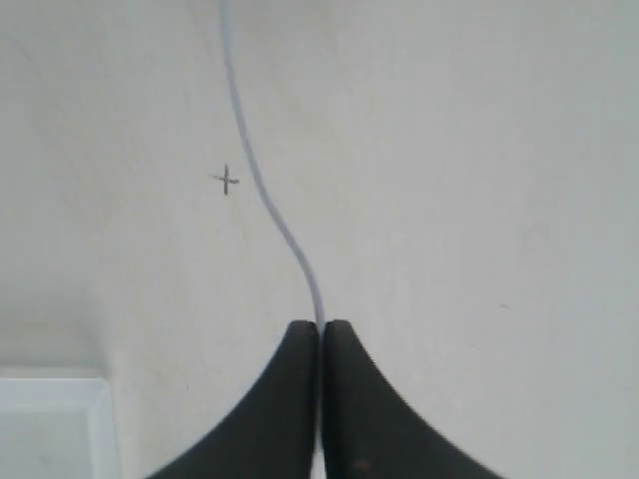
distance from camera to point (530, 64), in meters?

The camera sees point (530, 64) at a depth of 0.167 m.

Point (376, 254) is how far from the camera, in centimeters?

Looking through the camera, point (376, 254) is about 18.5 cm away.

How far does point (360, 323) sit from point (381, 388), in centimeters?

The Euclidean distance from point (381, 388) to point (360, 323) measures 10.7 cm.

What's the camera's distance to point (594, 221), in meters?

The distance between the lens and point (594, 221) is 0.184 m.

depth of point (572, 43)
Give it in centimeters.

In camera coordinates, point (572, 43) has a depth of 16.5 cm.

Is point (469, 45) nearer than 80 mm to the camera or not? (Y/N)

N

